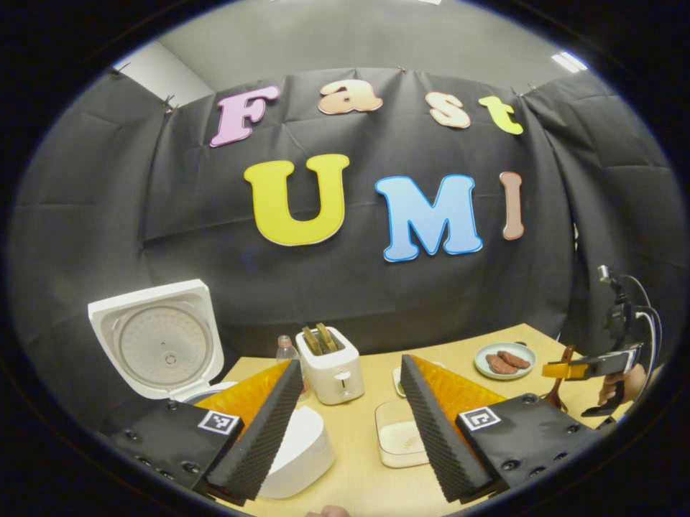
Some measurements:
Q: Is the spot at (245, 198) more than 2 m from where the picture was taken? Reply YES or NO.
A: NO.
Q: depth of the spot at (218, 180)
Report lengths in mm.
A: About 717 mm.
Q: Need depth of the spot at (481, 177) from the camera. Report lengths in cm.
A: The spot at (481, 177) sits about 73.3 cm away.
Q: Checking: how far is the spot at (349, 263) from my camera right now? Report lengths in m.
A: It's 0.766 m away.
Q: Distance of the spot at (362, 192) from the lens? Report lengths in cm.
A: About 74.4 cm.
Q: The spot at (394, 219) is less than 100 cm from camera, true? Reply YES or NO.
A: YES.
